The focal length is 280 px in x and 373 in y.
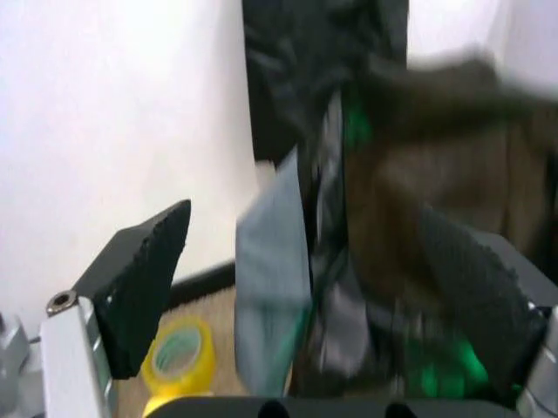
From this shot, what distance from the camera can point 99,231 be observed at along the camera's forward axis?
0.532 m

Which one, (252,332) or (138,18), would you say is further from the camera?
(138,18)

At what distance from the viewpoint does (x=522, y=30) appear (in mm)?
653

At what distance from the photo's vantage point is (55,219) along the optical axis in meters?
0.500

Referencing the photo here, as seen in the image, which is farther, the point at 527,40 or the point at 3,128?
the point at 527,40

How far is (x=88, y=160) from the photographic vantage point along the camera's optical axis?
0.487 metres

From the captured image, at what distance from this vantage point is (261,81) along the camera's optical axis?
48.8 centimetres

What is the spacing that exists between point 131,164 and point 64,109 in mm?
116

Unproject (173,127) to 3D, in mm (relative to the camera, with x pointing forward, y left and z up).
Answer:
(516, 195, 115)

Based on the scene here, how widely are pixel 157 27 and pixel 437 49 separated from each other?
0.597 m

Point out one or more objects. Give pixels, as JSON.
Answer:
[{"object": "blurred bag", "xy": [349, 296]}]

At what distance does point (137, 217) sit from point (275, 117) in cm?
30.5

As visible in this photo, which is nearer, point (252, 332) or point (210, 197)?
point (252, 332)

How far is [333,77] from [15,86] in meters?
0.509

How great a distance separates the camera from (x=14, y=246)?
1.611ft

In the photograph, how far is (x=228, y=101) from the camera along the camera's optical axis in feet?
1.755

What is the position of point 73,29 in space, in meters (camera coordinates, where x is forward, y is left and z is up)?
(0.423, 0.313, 0.207)

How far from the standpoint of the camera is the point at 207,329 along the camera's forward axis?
52.8 cm
